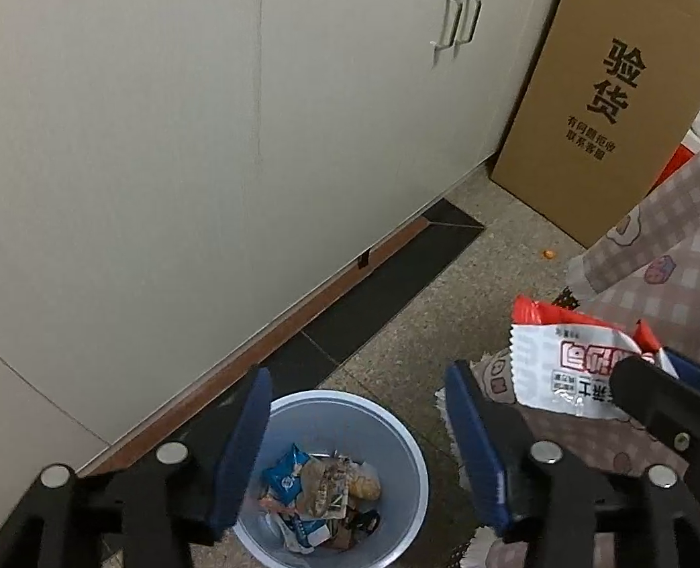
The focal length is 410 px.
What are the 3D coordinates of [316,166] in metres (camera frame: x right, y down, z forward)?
(-0.048, -0.166, 0.567)

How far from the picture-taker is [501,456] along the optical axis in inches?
3.12

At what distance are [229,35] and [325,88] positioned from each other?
0.172 m

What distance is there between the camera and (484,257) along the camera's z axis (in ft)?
3.440

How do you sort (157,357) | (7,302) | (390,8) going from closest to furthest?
(7,302) < (390,8) < (157,357)

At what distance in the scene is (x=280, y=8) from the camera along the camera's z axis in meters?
0.334

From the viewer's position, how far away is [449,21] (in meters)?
0.551

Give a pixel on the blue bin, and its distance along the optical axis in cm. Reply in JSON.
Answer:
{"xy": [398, 451], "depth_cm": 51.3}

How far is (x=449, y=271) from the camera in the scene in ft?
3.306

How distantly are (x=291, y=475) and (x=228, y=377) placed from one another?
250 mm

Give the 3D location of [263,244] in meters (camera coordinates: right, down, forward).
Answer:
(-0.127, -0.057, 0.594)

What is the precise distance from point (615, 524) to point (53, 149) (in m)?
0.384

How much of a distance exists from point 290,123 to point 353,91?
0.362ft

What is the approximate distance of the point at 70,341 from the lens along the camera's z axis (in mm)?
395

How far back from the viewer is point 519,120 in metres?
1.066

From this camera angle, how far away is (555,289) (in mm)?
1017

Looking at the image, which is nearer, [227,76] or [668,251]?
[668,251]

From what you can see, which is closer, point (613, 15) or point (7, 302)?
point (7, 302)
